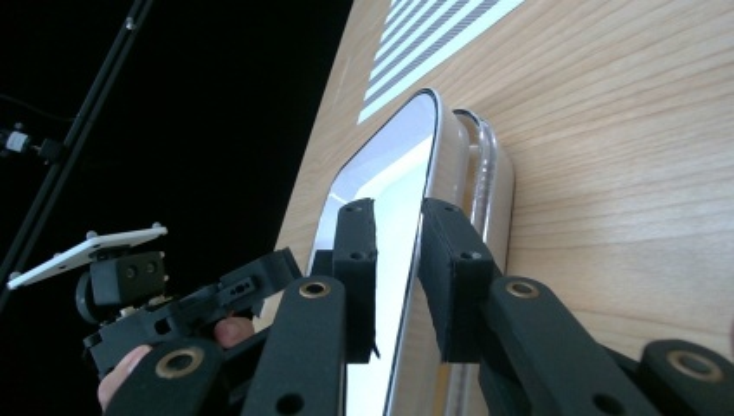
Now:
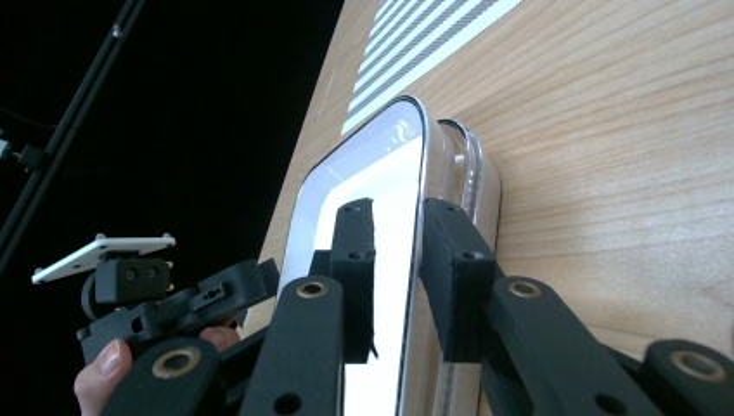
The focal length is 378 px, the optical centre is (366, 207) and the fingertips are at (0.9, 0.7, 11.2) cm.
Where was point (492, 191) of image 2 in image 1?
[505, 183]
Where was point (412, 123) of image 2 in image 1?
[430, 117]
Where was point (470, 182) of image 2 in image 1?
[483, 171]
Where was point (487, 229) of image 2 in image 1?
[500, 221]
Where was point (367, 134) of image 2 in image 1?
[390, 130]
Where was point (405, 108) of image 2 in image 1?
[424, 101]
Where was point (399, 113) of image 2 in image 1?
[418, 107]
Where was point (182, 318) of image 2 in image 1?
[210, 314]
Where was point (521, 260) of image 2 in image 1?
[536, 252]
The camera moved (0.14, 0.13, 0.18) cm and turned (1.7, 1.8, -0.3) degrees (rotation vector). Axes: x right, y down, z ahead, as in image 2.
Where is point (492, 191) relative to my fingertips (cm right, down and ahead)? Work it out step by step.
Same point in image 1: (505, 183)
Lens distortion: small
Corrected for the turn = (505, 183) rotated by (-1.7, -1.8, 0.3) degrees = (492, 195)
Parallax in y = 195 - 191 = 4 px, too small to triangulate
Depth ≈ 13.2 cm
Right of the camera = (x - centre x) * depth / focal length = (492 - 366) * 13.2 / 378 = 4.4 cm
Down from the camera = (y - centre y) * depth / focal length = (191 - 207) * 13.2 / 378 = -0.6 cm
Offset = (right, down, depth) - fingertips = (4.4, -0.6, 13.2) - (0.9, 0.7, 11.2) = (3.5, -1.3, 2.0) cm
Between the fingers? no
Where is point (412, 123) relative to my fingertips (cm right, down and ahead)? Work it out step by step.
Same point in image 1: (430, 117)
Lens distortion: small
Corrected for the turn = (430, 117) rotated by (-1.7, -1.8, 0.3) degrees = (418, 129)
Parallax in x = 418 - 412 = 6 px, too small to triangulate
Depth ≈ 18.0 cm
Right of the camera = (x - centre x) * depth / focal length = (412 - 366) * 18.0 / 378 = 2.2 cm
Down from the camera = (y - centre y) * depth / focal length = (123 - 207) * 18.0 / 378 = -4.0 cm
Offset = (right, down, depth) - fingertips = (2.2, -4.0, 18.0) - (0.9, 0.7, 11.2) = (1.3, -4.7, 6.8) cm
Between the fingers? no
